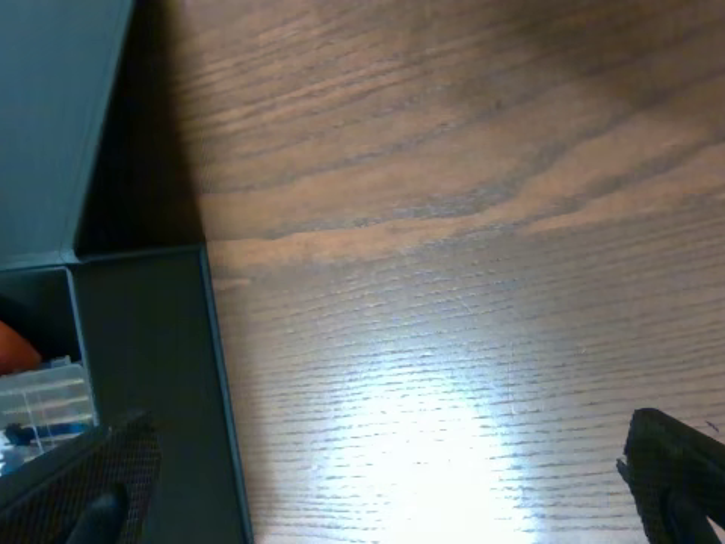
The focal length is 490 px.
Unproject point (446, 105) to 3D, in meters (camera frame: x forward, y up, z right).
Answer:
(0.217, 0.075, 0.038)

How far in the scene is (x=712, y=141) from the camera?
18.6 cm

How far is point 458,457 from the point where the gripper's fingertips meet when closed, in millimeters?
159

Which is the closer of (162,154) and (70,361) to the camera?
(162,154)

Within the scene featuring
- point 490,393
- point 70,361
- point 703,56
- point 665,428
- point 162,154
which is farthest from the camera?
point 70,361

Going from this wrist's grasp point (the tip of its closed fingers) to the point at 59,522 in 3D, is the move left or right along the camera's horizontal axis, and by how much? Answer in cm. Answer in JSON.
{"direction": "left", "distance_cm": 4.7}

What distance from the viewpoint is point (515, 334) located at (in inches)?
8.70

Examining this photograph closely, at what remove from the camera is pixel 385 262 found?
9.29 inches

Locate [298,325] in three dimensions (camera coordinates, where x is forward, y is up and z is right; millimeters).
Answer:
(255, -28, -33)

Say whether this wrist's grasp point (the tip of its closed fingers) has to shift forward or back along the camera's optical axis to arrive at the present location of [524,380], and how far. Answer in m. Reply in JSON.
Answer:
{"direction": "forward", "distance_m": 0.128}

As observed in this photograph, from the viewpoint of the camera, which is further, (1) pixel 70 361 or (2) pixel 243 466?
(1) pixel 70 361

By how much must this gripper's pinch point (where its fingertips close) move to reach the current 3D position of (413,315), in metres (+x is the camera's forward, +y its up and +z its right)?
(0.140, 0.014, 0.020)

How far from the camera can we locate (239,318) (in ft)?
0.871

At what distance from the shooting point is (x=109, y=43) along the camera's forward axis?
227 millimetres

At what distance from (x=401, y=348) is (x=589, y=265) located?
9.5cm

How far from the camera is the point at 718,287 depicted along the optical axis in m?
0.192

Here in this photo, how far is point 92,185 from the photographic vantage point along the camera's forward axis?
0.664ft

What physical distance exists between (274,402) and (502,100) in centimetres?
18.9

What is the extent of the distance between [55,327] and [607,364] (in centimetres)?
30.8

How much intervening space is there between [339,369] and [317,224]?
7.4 centimetres

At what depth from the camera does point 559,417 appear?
0.219 m

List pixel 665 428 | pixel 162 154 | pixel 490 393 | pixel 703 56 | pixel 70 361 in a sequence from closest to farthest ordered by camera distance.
pixel 665 428
pixel 703 56
pixel 490 393
pixel 162 154
pixel 70 361

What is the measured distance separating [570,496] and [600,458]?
24mm

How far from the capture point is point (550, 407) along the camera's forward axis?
0.220 m

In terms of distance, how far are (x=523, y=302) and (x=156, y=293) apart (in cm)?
17.1

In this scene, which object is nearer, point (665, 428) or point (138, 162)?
point (665, 428)

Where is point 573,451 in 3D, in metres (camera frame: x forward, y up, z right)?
(0.220, -0.082, 0.097)
